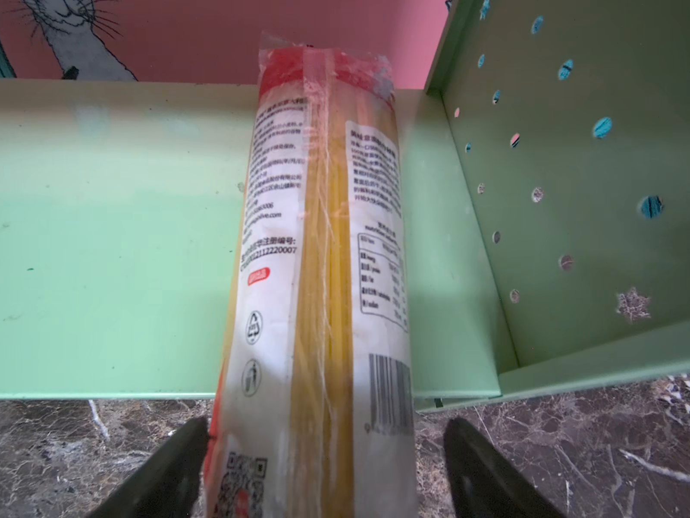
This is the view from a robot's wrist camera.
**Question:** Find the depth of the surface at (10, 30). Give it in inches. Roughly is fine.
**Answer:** About 10 inches.

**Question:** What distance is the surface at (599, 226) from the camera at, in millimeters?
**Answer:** About 98 millimeters.

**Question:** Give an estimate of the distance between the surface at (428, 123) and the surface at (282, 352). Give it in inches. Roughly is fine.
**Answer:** About 7 inches.

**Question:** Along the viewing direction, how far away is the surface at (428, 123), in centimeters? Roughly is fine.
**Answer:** About 20 centimeters.

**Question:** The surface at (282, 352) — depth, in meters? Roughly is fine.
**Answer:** About 0.09 meters.

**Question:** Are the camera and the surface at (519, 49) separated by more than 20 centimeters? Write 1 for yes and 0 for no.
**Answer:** 0

